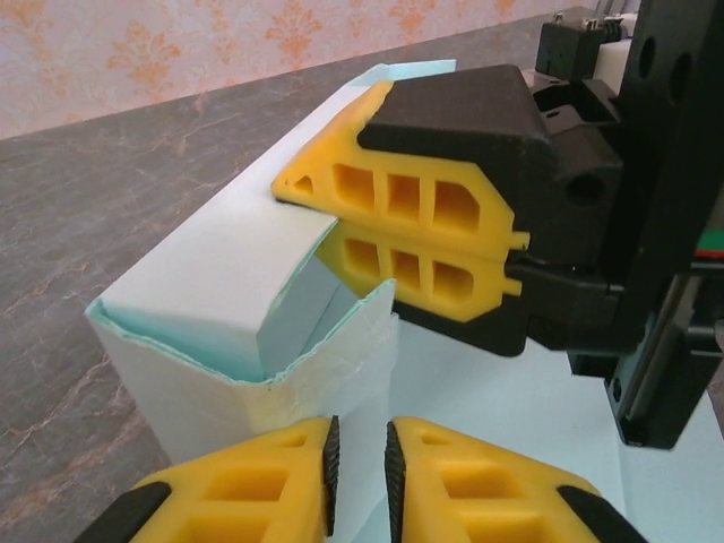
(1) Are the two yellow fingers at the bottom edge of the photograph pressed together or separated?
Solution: They are slightly separated, with a narrow gap between their tips.
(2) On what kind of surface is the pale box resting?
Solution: The pale box is resting on a grey, marble-patterned surface.
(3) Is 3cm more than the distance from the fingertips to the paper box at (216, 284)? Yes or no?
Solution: no
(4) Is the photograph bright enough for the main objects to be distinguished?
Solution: Yes, the scene is lit well enough for the main objects to be seen clearly.
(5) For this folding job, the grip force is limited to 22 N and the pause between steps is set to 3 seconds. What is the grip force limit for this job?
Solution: 22 N
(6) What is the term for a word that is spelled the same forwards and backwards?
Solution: Such a word is called a palindrome.
